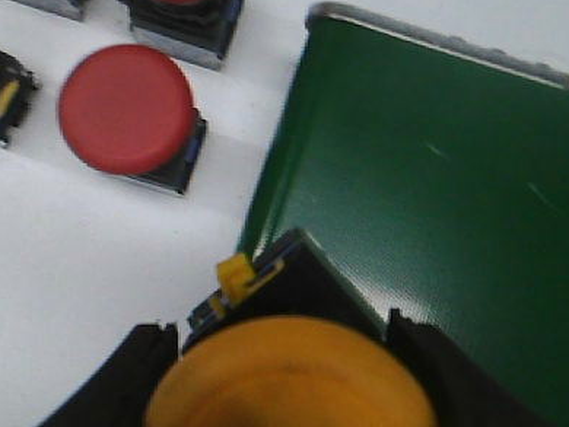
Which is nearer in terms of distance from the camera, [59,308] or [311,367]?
[311,367]

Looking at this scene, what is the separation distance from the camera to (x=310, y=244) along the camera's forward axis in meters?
0.126

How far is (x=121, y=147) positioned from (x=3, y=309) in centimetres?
10.3

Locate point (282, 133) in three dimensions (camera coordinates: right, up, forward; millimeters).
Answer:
(-1, 24, 215)

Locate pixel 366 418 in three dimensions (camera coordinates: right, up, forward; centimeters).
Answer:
(1.0, -2.6, 9.0)

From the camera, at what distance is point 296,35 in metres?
0.285

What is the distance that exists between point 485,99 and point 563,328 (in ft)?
0.233

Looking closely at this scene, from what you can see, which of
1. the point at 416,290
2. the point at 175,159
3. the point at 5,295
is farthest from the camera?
the point at 5,295

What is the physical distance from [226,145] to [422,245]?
0.325 feet

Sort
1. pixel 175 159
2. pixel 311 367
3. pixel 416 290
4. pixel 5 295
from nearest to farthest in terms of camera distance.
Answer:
pixel 311 367, pixel 416 290, pixel 175 159, pixel 5 295

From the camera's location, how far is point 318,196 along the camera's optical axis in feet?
0.687

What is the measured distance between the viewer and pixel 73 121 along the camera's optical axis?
0.654 feet

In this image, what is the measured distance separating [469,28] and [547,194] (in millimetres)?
102

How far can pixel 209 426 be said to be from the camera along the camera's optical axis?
0.298 ft

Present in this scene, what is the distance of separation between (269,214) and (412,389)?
0.117 m

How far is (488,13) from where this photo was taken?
29.1cm

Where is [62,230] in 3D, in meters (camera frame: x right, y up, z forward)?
(-0.084, -0.007, 0.270)

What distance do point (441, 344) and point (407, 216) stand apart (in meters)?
0.101

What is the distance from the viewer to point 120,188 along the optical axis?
0.895ft

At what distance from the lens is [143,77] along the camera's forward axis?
20.1 cm

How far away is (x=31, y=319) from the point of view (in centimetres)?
26.5

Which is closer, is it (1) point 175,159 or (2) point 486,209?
(2) point 486,209
